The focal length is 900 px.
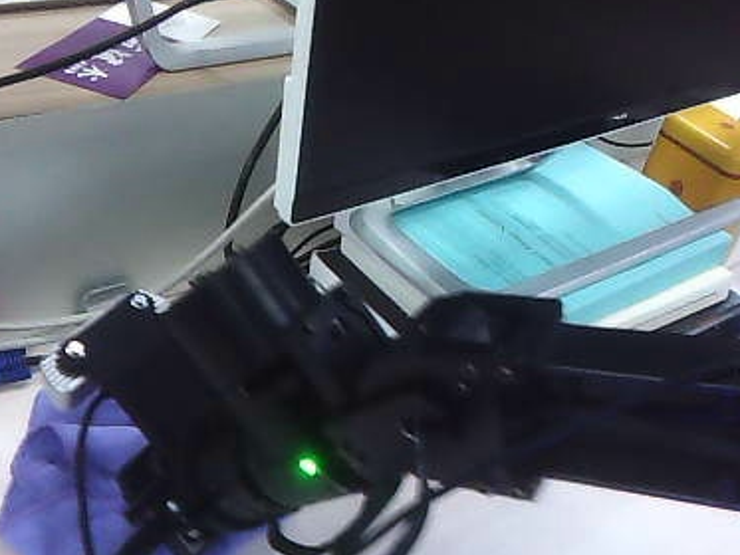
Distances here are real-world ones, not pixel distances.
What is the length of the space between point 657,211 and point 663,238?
5.1 cm

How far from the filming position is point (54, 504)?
1.557 ft

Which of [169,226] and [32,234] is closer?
[32,234]

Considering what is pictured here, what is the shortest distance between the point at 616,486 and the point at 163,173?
1.389 feet

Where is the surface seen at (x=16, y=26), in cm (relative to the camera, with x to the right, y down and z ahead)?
(-27.6, -19.5, 72.0)

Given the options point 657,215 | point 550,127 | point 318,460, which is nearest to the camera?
point 318,460

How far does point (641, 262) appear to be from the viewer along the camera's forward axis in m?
0.650

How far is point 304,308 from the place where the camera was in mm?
355

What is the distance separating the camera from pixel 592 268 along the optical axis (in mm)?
618

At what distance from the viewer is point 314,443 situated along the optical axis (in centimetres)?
35.0

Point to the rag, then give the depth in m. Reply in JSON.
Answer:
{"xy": [56, 494], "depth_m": 0.476}

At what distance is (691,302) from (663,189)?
0.107 metres

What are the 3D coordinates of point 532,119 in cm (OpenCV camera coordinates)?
(9.7, -9.3, 55.0)

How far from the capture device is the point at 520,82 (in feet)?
1.716

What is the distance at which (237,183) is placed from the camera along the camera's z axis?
2.195ft

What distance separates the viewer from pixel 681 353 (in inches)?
12.38

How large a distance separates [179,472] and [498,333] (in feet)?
0.558

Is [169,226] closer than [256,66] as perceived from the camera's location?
Yes
